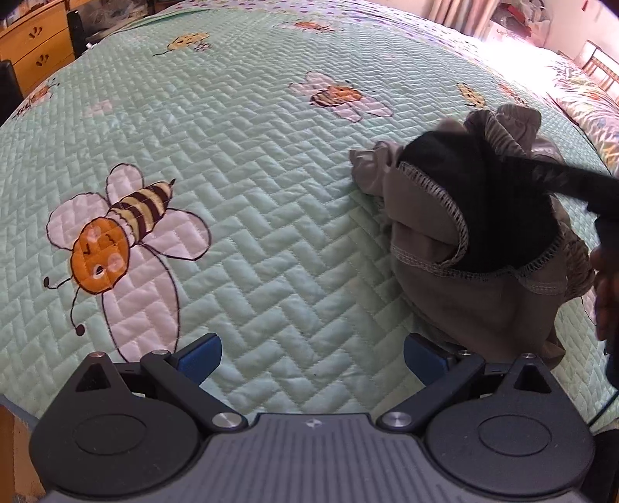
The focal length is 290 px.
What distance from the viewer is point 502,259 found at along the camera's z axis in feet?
0.51

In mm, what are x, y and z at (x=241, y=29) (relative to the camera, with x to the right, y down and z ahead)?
(-153, -511, 450)

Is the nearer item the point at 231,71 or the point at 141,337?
the point at 141,337

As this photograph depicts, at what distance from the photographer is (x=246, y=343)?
17.0cm

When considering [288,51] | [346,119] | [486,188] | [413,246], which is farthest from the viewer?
[288,51]

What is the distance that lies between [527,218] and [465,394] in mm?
117

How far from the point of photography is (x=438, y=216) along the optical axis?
168mm

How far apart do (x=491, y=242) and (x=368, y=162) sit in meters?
0.12

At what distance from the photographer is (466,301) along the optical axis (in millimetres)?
169

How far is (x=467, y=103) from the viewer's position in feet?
1.36

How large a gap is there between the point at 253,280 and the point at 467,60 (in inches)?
37.38

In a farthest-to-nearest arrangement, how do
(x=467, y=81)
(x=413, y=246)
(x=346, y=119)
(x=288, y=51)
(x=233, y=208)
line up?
(x=467, y=81) → (x=288, y=51) → (x=346, y=119) → (x=233, y=208) → (x=413, y=246)

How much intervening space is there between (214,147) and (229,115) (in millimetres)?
59

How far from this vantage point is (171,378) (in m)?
0.08

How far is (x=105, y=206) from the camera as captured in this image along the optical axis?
0.649ft

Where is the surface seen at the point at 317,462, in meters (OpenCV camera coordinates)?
(0.001, 0.038, 0.048)

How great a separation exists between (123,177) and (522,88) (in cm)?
119.5

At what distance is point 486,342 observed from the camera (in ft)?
0.54

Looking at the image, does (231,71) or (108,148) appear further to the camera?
(231,71)

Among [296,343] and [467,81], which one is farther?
[467,81]

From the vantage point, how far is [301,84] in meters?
0.33

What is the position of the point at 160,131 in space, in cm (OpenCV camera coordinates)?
(-16.3, -14.6, 25.4)

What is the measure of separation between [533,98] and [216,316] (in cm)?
112.8
